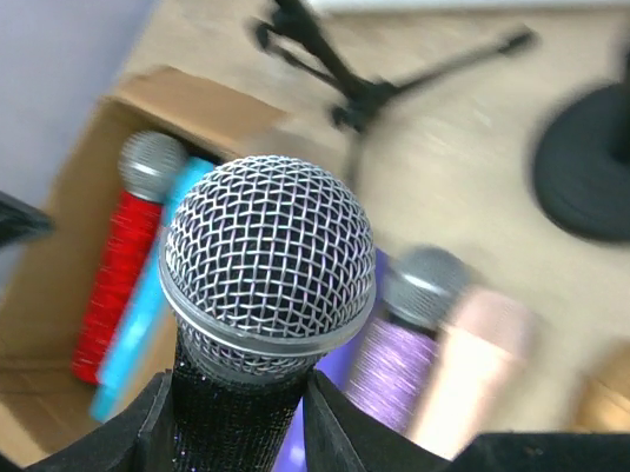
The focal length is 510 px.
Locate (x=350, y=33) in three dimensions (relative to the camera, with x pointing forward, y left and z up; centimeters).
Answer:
(46.7, -3.0, 18.0)

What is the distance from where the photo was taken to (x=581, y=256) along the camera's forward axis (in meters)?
0.347

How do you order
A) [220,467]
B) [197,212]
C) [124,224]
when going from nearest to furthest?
1. [197,212]
2. [220,467]
3. [124,224]

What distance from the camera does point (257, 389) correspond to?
0.119 meters

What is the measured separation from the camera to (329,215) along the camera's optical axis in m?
0.109

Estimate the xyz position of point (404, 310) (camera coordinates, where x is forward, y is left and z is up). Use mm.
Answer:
(344, -57, -49)

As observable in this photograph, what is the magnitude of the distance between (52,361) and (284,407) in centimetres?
36.7

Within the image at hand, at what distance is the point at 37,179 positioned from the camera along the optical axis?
2.027 feet

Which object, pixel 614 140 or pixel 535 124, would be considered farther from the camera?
pixel 535 124

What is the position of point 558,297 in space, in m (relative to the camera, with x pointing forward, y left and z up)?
(0.346, -0.154, -0.040)

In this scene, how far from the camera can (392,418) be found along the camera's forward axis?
0.338m

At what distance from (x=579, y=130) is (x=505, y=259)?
3.70 inches

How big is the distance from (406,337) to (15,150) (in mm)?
517

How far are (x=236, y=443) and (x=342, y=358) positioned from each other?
9.27 inches

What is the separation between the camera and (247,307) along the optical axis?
0.334ft

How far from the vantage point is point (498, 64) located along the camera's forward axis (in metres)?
0.402

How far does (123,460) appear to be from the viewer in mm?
70

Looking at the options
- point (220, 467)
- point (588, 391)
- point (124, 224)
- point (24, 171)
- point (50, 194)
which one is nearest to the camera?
point (220, 467)

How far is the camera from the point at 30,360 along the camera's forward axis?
39.6cm

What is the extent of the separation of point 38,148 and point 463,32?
19.58 inches

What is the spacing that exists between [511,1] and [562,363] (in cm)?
25.8

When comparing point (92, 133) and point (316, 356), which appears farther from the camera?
point (92, 133)

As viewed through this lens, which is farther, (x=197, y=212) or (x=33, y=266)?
(x=33, y=266)
